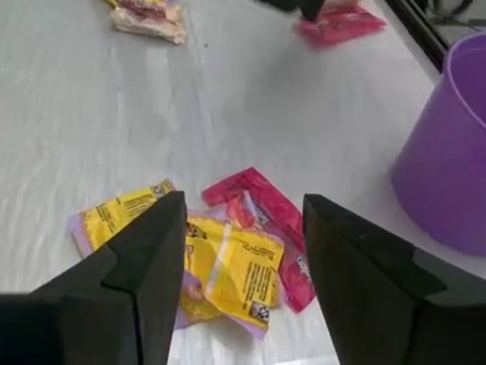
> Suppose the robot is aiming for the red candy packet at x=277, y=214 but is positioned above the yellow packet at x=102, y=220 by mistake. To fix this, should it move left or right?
Right.
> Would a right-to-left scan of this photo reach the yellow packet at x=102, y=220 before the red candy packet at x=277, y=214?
No.
